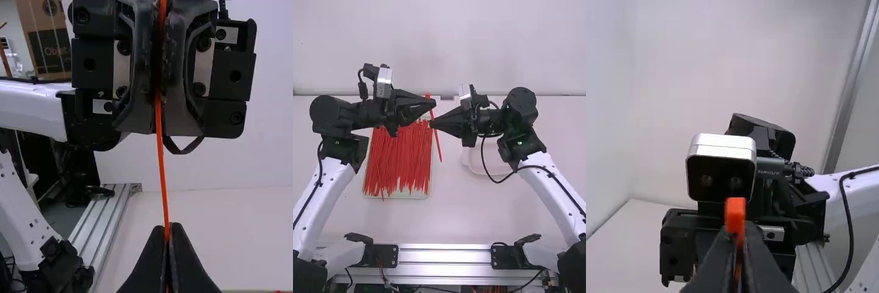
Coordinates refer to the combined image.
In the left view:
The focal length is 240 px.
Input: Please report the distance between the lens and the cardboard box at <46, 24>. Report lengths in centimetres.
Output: The cardboard box at <46, 24> is at a depth of 249.3 cm.
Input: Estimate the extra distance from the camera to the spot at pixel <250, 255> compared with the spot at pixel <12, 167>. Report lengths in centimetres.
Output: From the camera, the spot at pixel <250, 255> is more distant than the spot at pixel <12, 167> by 17.9 cm.
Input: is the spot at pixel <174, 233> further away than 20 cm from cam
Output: nope
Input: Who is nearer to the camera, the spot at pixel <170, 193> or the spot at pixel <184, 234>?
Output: The spot at pixel <170, 193> and the spot at pixel <184, 234> differ in depth, and the closer of them is the spot at pixel <184, 234>.
